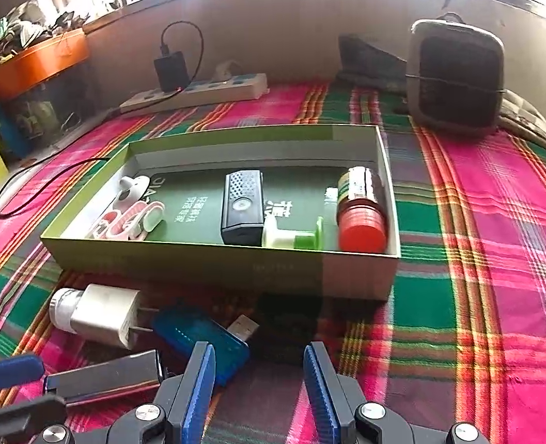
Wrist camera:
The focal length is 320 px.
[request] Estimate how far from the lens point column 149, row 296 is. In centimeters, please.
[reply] 18.5 centimeters
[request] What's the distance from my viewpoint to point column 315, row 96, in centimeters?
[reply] 45.3 centimeters
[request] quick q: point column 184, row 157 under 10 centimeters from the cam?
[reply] No
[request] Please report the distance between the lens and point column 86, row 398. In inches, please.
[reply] 4.9 inches
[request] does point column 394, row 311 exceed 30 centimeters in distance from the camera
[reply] No
